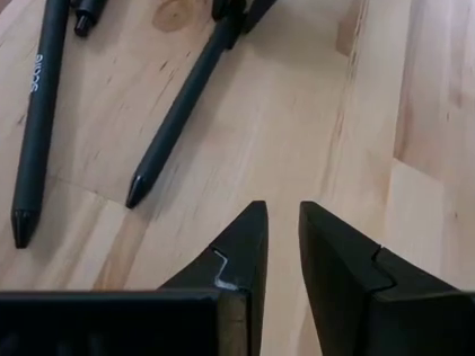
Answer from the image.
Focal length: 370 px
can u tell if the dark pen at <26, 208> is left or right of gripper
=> left
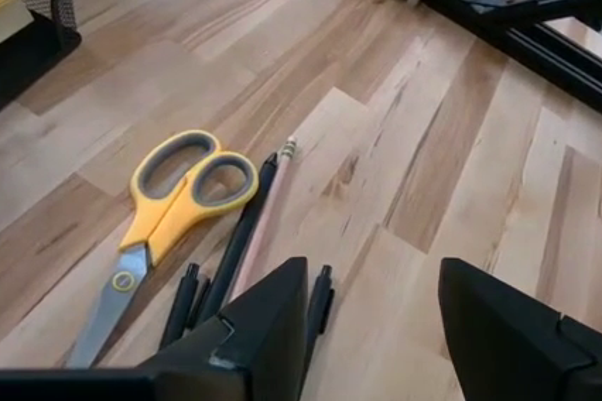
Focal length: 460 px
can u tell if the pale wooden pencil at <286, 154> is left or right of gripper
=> left
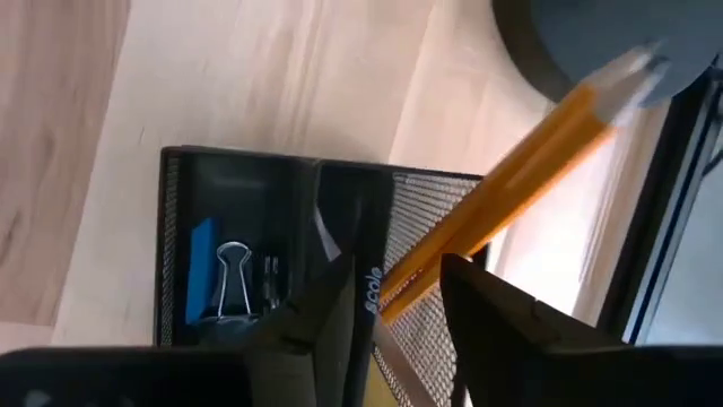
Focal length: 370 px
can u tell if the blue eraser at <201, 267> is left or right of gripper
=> left
